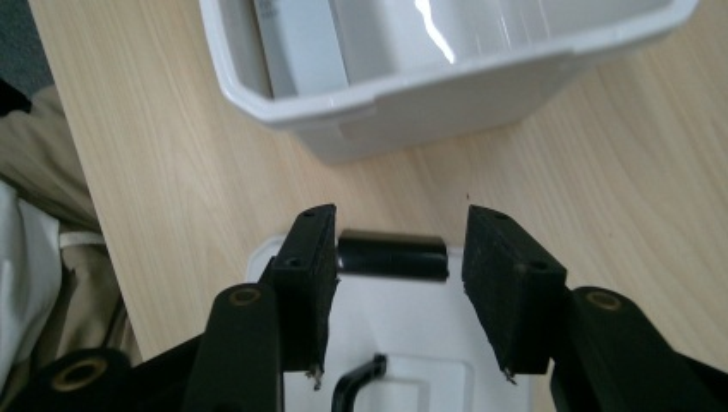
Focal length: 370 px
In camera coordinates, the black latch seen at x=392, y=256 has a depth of 8.8 inches.
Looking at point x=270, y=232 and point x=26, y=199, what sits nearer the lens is point x=270, y=232.
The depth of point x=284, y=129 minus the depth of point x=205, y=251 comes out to -4.7 inches.
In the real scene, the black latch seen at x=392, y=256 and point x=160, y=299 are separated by 6.4 inches, point to point.
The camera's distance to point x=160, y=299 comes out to 10.0 inches.
